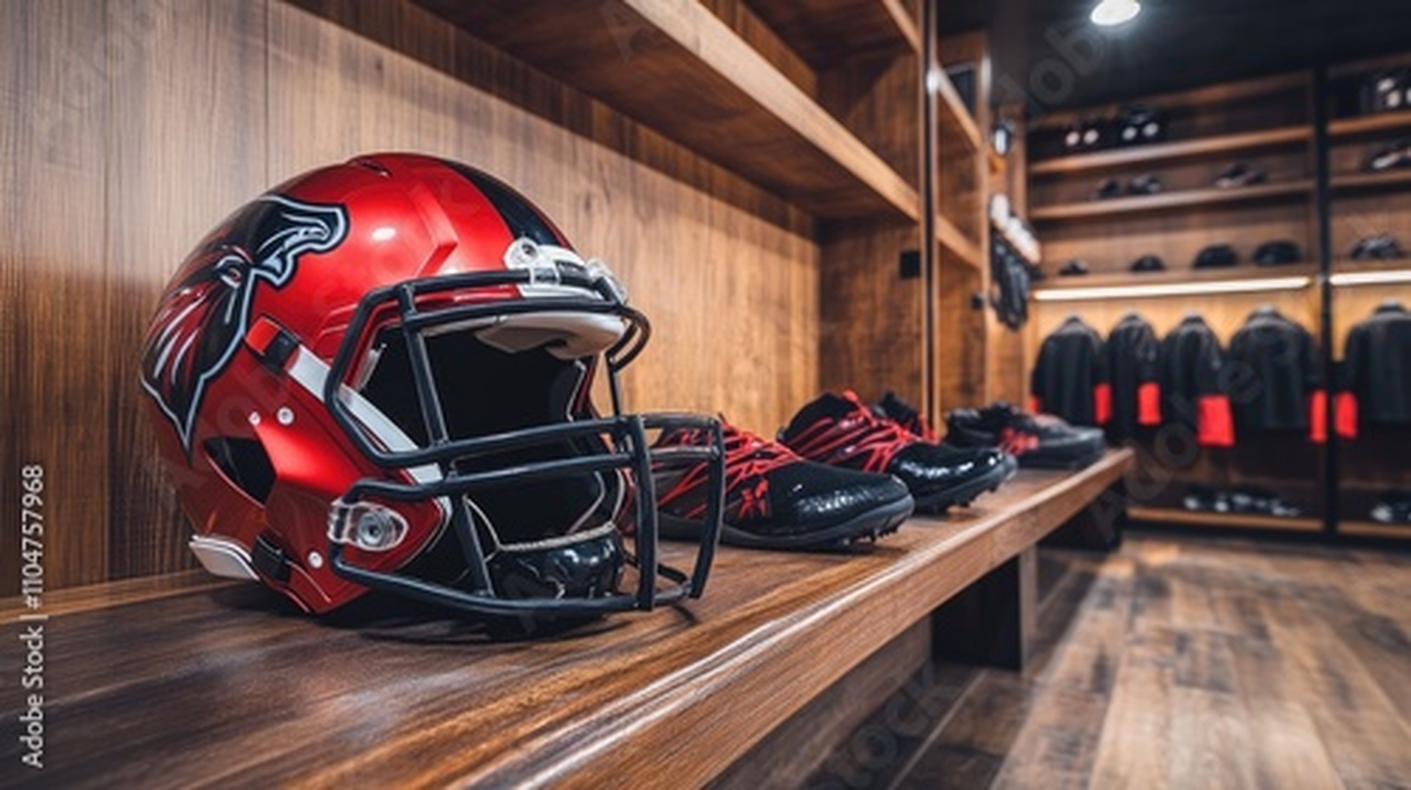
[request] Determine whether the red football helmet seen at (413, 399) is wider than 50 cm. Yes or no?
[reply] no
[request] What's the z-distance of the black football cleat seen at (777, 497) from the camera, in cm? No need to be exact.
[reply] 73
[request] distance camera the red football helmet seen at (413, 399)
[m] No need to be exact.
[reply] 0.56
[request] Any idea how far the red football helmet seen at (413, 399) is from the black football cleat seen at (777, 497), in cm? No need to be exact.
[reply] 30
